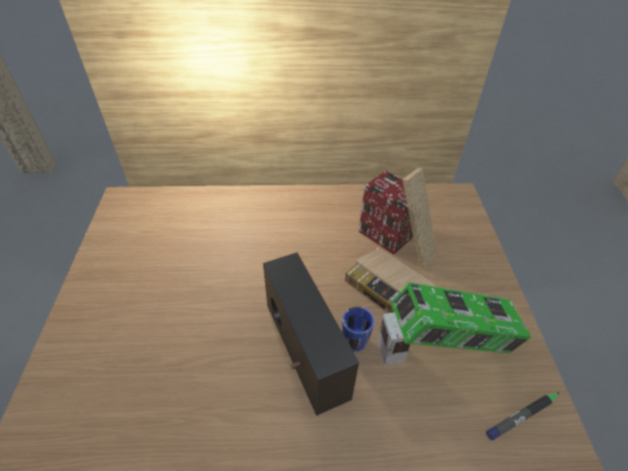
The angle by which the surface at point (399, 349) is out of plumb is 0°.
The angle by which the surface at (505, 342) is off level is 90°.
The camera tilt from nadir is 44°.
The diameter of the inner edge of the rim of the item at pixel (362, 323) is 1.7 in.
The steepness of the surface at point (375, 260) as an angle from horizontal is 19°.
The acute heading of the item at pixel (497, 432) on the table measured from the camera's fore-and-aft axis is 62°.
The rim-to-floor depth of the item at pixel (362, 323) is 2.1 in.
